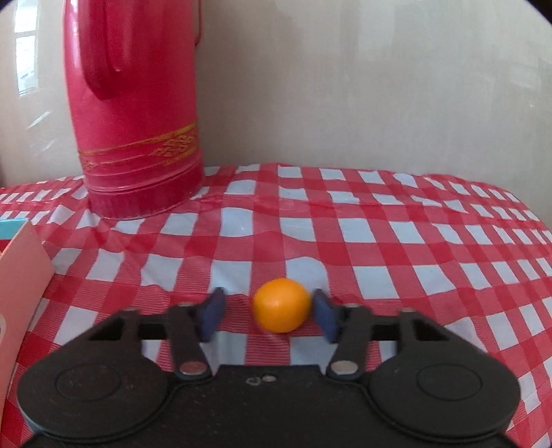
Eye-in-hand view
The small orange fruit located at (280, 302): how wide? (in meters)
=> Somewhere near 0.032 m.
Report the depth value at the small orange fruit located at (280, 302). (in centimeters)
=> 13.2 cm.
